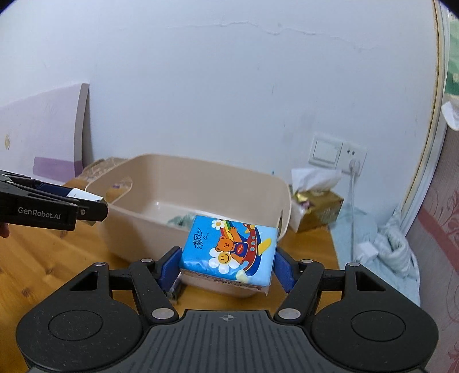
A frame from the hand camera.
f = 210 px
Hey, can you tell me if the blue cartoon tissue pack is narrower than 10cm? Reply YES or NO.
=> YES
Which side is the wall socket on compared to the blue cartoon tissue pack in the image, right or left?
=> Right
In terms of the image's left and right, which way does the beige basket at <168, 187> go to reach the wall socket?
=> Right
